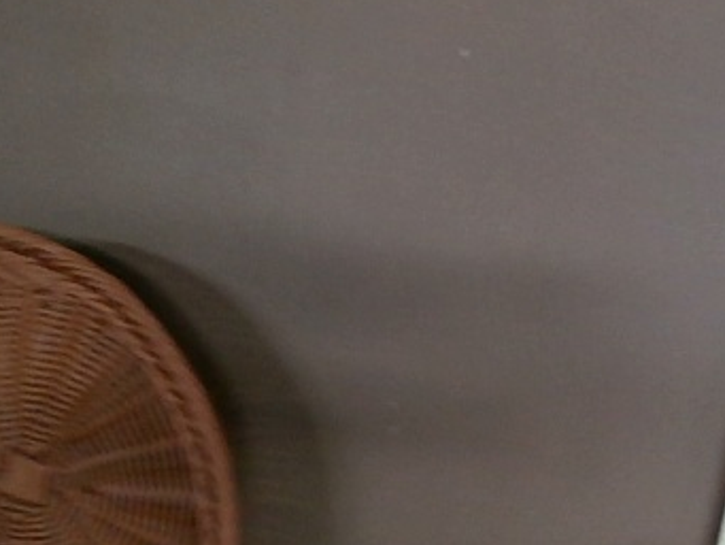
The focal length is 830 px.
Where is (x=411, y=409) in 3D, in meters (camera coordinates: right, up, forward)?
(0.027, -0.073, 0.435)

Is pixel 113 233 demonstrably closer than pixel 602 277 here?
No

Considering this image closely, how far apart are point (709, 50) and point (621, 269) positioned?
0.111 m

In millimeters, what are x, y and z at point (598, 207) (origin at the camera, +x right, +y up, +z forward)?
(116, 32, 397)

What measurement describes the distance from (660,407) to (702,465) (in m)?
0.036

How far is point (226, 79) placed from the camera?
456 mm

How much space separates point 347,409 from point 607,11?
0.792 feet

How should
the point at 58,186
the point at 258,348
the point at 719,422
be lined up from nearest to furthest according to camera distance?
the point at 719,422 → the point at 258,348 → the point at 58,186

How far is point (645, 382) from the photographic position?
0.395m

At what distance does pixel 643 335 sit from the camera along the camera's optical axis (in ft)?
1.292

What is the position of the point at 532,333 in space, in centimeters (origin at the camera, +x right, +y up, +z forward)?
(8.7, -3.1, 41.2)

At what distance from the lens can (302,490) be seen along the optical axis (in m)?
0.458

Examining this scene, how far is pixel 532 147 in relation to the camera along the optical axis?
406 millimetres

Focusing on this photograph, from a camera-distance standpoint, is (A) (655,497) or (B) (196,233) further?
(B) (196,233)

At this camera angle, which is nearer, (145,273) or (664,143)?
(664,143)

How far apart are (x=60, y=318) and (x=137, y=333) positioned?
0.085 m

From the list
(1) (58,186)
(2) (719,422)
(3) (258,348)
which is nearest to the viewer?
(2) (719,422)

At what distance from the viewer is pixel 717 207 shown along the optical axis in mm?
379

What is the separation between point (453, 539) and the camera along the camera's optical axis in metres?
0.433

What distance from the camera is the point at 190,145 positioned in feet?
1.527

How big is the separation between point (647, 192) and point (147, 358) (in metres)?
0.254

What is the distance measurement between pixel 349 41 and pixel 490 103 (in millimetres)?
80

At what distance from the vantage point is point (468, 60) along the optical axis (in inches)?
16.27
